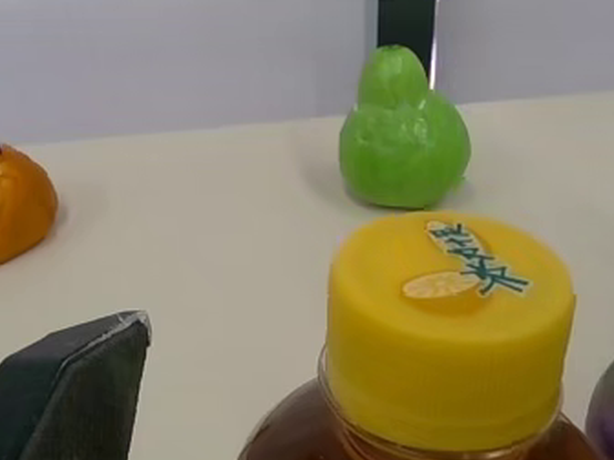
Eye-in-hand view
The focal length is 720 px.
Prompt: From a fixed spot the same distance from both, which of the yellow cap at (x=452, y=305) or the green pear-shaped toy would need less zoom to fill the frame?
Response: the green pear-shaped toy

Prompt: Pushing a blind up over this picture from the bottom, which disappears first: the yellow cap at (x=452, y=305) or the green pear-shaped toy?
Response: the yellow cap

Prompt: If this photo were flipped upside down, would the yellow cap at (x=452, y=305) appear below the green pear-shaped toy?
Response: no

Prompt: Which way should the green pear-shaped toy slide to reach the nearer side edge of the photo, left or right?
Response: right

Prompt: A person stands in front of the camera, facing it. Which of their hands, left or right, is nearer to the green pear-shaped toy?
Response: left

Prompt: Which of the yellow cap at (x=452, y=305) or the green pear-shaped toy would be the wrong answer to 'which is bigger in real life?'
Response: the yellow cap

